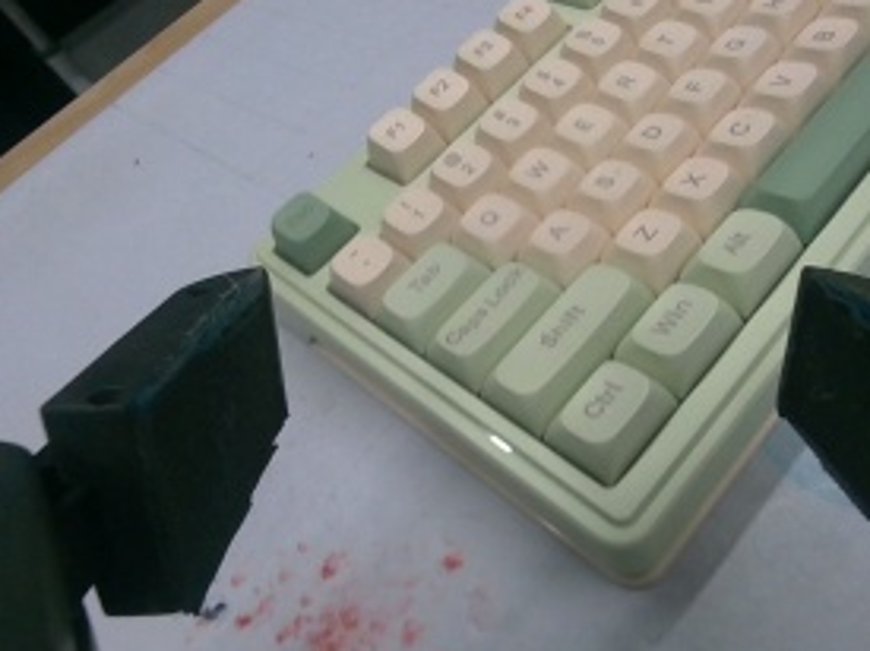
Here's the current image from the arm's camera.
Getting the Ctrl key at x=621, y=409 to the long green spacebar means moving it which way on screen, right or left?
Right
To get the Ctrl key onto the keyboard at x=691, y=134, is the required image direction down or up?
Up
Is the gripper opening of 30 millimetres too narrow to fit around the Ctrl key? Write 1 for yes and 0 for no.
0
